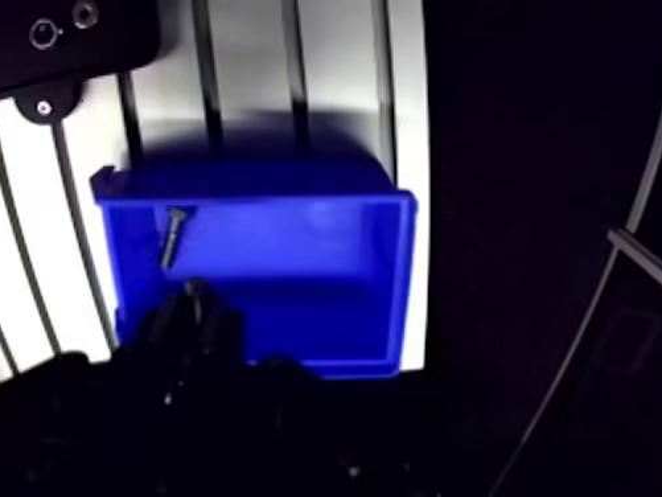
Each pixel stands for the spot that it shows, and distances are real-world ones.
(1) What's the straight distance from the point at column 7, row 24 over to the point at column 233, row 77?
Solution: 14.8cm.
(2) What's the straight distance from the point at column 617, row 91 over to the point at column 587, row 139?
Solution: 16.7cm.
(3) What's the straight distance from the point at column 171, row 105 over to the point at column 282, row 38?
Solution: 7.4cm.
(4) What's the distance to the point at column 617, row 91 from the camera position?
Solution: 118.4cm.
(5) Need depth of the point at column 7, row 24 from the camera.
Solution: 23.8cm.
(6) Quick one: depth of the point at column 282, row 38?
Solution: 26.5cm.
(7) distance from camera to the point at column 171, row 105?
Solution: 27.5cm.
